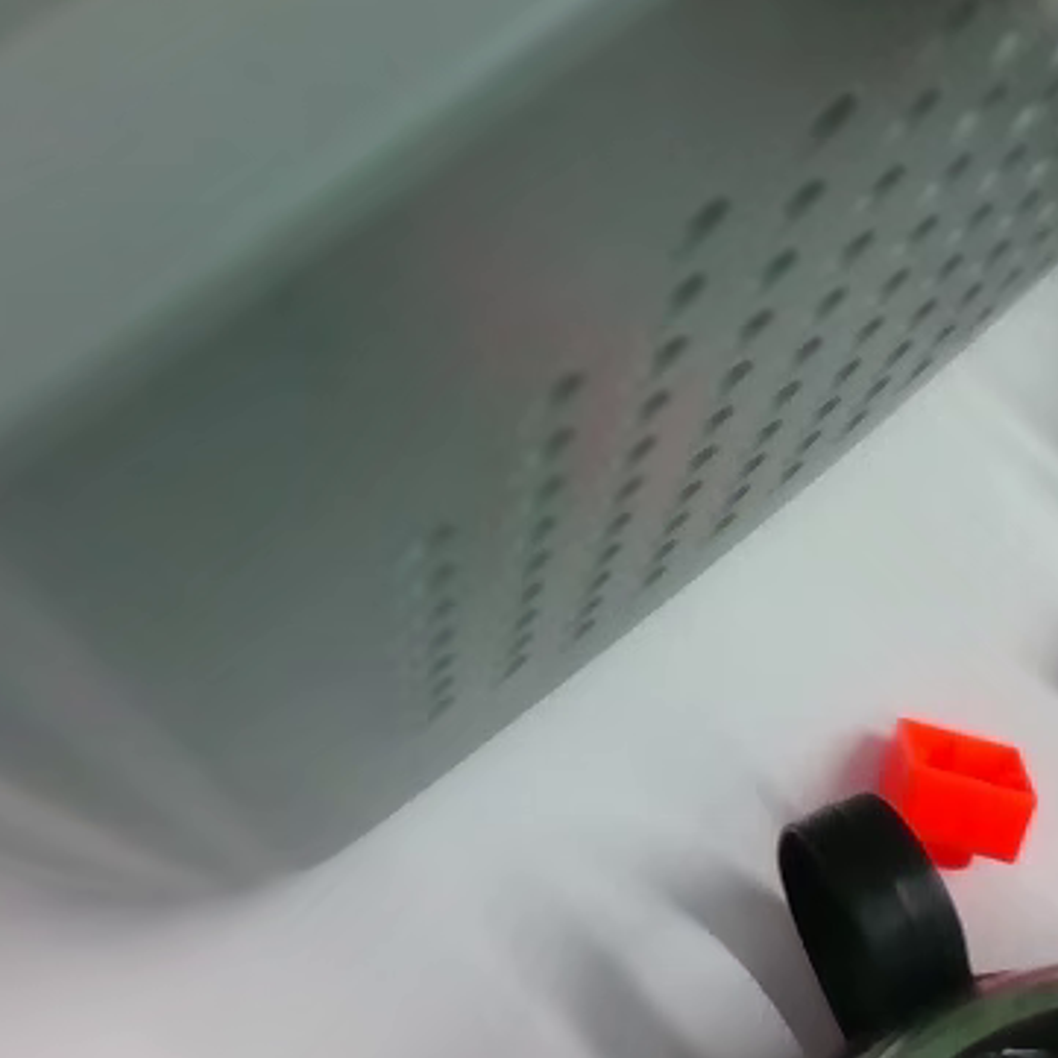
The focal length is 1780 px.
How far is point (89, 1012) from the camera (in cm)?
22.3
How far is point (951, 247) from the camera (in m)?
0.17
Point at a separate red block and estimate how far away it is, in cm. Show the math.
Position in the image: (953, 786)
Edge pixels: (879, 780), (1030, 819)
Apparent size = √((1030 − 879)² + (819 − 780)²) = 156 px
Real size ≈ 1.9 cm
Depth = focal length × real size / apparent size = 1780 × 1.9 / 156 = 21.7 cm
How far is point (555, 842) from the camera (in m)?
0.23
